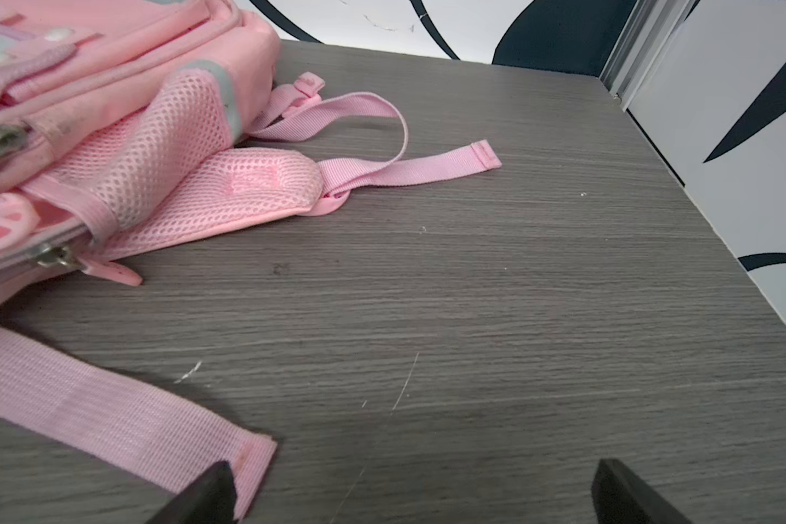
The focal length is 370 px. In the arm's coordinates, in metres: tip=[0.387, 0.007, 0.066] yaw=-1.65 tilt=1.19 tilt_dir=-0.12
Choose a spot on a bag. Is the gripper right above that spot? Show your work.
Bag: at (96, 71)
Spot straight below the gripper: (399, 518)
Error right in the image ≈ -0.166 m
Error up in the image ≈ 0.172 m
Image right, in the arm's axes = (cos(yaw), sin(yaw)) = (cos(-1.65), sin(-1.65)) = (-0.079, -0.997)
Image up, in the arm's axes = (-sin(yaw), cos(yaw)) = (0.997, -0.079)
Move = error right × image right + error up × image up = -0.166 × (-0.079, -0.997) + 0.172 × (0.997, -0.079) = (0.185, 0.152) m
Target = tip + move = (0.387, 0.007) + (0.185, 0.152) = (0.572, 0.159) m
Distance to move = √(0.185² + 0.152²) = 0.239 m
Lined up (within 0.02 m)? 0.239 ≥ 0.02, so no
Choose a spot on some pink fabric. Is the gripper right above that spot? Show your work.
Pink fabric: at (107, 413)
Spot straight below the gripper: (399, 518)
Error right in the image ≈ -0.114 m
Error up in the image ≈ 0.029 m
Image right, in the arm's axes = (cos(yaw), sin(yaw)) = (cos(-1.65), sin(-1.65)) = (-0.079, -0.997)
Image up, in the arm's axes = (-sin(yaw), cos(yaw)) = (0.997, -0.079)
Move = error right × image right + error up × image up = -0.114 × (-0.079, -0.997) + 0.029 × (0.997, -0.079) = (0.038, 0.111) m
Target = tip + move = (0.387, 0.007) + (0.038, 0.111) = (0.425, 0.118) m
Distance to move = √(0.038² + 0.111²) = 0.117 m
Lined up (within 0.02 m)? 0.117 ≥ 0.02, so no
